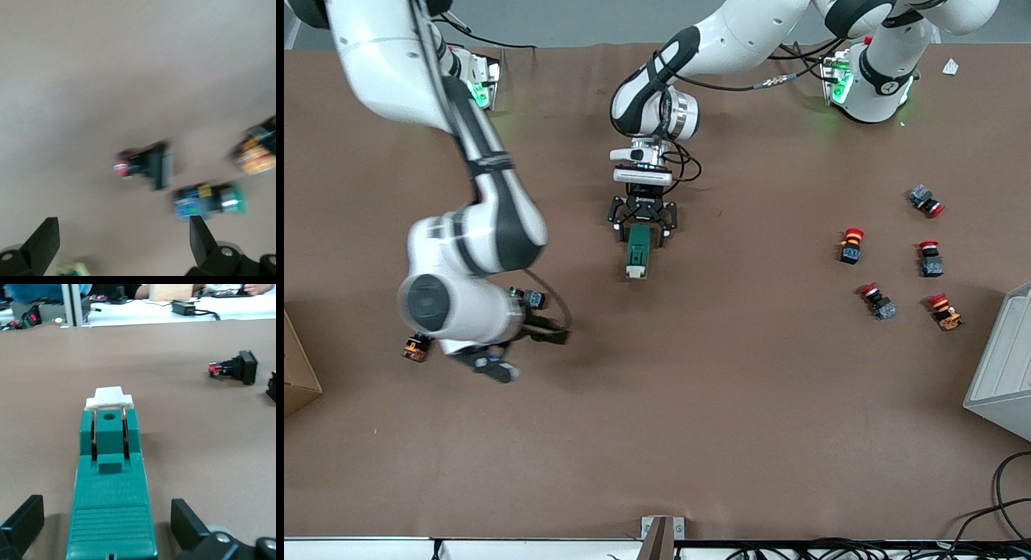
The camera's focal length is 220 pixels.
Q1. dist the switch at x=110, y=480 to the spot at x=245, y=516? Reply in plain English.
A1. Measured in 3D, the distance from the switch at x=110, y=480 to the spot at x=245, y=516 is 95 millimetres.

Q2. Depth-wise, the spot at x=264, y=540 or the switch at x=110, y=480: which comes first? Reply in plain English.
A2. Between the spot at x=264, y=540 and the switch at x=110, y=480, the lens is nearest to the spot at x=264, y=540.

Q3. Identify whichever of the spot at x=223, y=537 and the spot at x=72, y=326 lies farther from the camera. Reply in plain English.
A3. Of the two, the spot at x=223, y=537 and the spot at x=72, y=326, the farther is the spot at x=72, y=326.

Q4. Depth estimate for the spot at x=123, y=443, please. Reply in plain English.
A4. The spot at x=123, y=443 has a depth from the camera of 157 millimetres.

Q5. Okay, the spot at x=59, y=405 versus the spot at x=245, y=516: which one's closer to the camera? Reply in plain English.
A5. In this photo, of the spot at x=59, y=405 and the spot at x=245, y=516, the one closer to the camera is the spot at x=245, y=516.

